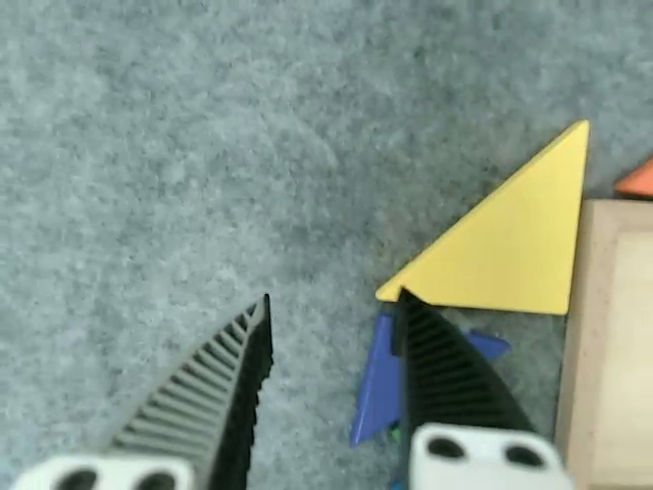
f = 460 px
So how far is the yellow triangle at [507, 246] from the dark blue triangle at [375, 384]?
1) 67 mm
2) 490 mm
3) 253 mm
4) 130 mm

1)

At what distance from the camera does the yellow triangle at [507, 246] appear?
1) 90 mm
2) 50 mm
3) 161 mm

3)

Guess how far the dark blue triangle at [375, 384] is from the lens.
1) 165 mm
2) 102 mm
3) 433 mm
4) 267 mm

1)

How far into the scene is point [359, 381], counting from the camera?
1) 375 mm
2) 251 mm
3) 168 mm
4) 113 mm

3)

